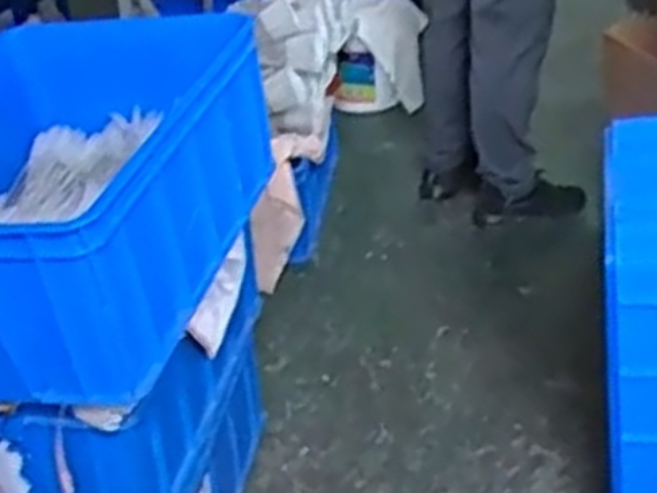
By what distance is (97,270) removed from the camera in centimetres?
105.5

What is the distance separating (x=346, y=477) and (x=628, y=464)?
497 millimetres

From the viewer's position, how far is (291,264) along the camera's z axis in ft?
7.203

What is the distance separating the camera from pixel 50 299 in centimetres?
108.6

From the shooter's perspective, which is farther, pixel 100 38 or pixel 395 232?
pixel 395 232

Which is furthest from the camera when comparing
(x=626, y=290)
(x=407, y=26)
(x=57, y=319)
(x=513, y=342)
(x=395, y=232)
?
(x=407, y=26)

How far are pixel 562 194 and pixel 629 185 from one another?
89.9 centimetres

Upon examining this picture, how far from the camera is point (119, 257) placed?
3.594ft

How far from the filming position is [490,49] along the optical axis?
81.29 inches

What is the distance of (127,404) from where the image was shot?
3.867 feet

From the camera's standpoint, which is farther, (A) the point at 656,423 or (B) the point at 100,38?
(B) the point at 100,38

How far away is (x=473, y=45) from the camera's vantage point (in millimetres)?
2084

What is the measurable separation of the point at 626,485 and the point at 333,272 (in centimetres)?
92.2

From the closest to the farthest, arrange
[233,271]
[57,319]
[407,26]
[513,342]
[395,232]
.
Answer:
1. [57,319]
2. [233,271]
3. [513,342]
4. [395,232]
5. [407,26]

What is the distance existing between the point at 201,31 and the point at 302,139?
632 mm

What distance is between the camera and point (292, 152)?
6.849 ft

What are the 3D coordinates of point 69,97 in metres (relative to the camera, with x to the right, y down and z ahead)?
(-0.366, -0.210, 1.512)

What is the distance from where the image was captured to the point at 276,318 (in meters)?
2.093

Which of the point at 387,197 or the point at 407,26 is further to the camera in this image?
the point at 407,26

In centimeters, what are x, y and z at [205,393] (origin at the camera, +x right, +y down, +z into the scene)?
(-17.6, 21.0, 153.0)

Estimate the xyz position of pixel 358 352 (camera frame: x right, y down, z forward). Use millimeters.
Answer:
(57, 199, 2030)

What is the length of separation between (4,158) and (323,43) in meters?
0.918

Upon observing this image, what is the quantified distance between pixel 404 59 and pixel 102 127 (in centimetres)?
131.5
